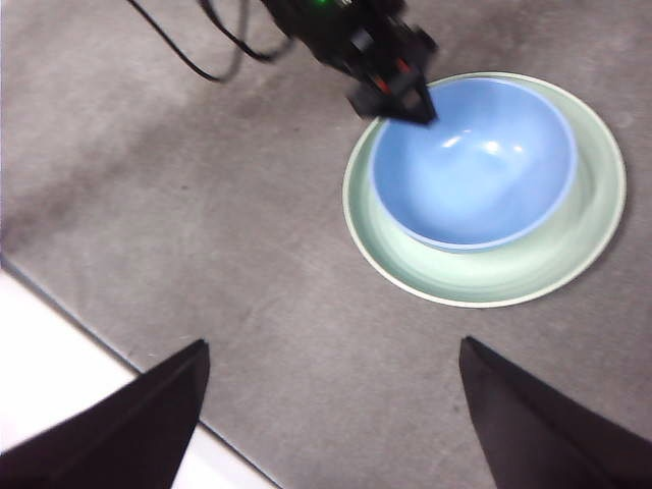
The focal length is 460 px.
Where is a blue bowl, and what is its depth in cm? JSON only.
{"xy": [470, 180], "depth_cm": 37.3}
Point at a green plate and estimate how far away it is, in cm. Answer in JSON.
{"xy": [517, 272], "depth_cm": 33.2}
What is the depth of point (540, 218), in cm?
30.5
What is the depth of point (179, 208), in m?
0.440
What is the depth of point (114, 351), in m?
0.399
